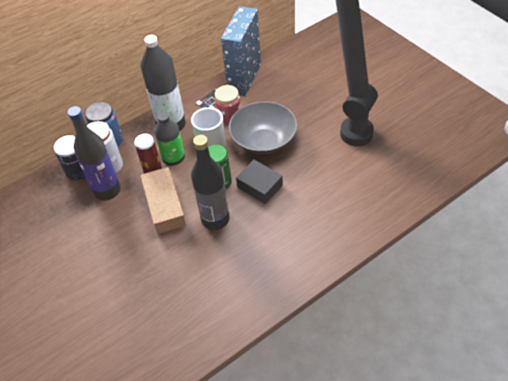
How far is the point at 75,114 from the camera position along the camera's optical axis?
1.36 meters

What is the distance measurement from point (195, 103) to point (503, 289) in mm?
1323

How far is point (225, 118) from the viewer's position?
1701 mm

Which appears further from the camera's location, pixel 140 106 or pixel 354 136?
pixel 140 106

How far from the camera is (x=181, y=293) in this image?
54.83 inches

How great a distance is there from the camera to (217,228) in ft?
4.90

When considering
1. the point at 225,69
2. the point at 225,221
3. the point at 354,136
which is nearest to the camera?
the point at 225,221

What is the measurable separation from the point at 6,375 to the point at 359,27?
44.67 inches

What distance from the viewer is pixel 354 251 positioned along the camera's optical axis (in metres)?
1.44

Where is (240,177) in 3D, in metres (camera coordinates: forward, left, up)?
(1.545, 0.035, 0.035)

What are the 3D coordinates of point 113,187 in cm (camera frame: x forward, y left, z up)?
(156.1, 37.6, 0.7)

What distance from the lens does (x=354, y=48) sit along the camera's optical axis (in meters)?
1.42

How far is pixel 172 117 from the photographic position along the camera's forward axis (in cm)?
166.9

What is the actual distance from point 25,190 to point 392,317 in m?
1.32

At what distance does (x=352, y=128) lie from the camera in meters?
1.62

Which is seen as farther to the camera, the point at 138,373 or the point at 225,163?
the point at 225,163

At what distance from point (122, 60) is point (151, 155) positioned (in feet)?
2.11

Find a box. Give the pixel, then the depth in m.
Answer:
[163, 201], 1.506 m
